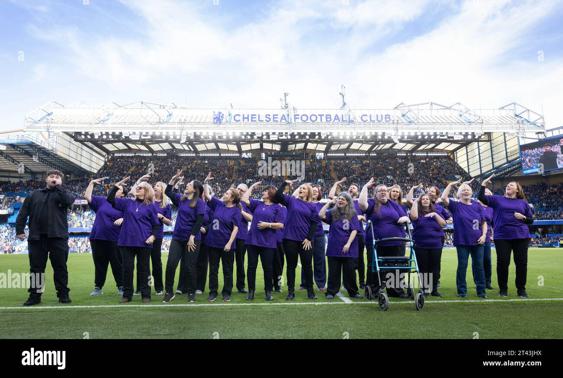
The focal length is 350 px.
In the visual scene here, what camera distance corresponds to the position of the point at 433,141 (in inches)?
1359

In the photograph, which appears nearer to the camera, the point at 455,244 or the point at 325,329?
the point at 325,329

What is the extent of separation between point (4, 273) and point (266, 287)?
9007mm

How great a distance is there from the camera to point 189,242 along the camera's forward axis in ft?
18.2

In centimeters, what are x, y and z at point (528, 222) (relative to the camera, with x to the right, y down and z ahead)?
(410, 56, 584)

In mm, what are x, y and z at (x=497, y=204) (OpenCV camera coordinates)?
(3743, 266, 6078)

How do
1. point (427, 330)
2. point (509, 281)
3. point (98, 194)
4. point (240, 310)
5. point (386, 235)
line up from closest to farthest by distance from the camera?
point (427, 330), point (240, 310), point (386, 235), point (509, 281), point (98, 194)

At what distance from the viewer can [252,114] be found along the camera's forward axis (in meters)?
31.1

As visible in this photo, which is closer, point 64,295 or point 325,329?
point 325,329

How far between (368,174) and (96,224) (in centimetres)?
3275

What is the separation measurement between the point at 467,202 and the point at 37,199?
7158 millimetres

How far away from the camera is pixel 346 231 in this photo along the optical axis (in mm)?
5711

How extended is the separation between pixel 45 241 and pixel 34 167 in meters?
38.4

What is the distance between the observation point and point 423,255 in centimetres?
574

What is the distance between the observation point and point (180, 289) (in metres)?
6.39

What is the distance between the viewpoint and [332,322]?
3.92 metres

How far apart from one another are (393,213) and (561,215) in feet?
115

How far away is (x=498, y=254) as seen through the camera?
5973 mm

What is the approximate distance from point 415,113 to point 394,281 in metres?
29.6

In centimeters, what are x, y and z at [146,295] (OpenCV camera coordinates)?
(-208, 164, 539)

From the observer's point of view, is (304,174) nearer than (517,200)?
No

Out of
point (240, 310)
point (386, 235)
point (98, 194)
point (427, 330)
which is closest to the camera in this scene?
point (427, 330)

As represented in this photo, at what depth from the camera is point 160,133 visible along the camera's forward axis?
3022cm
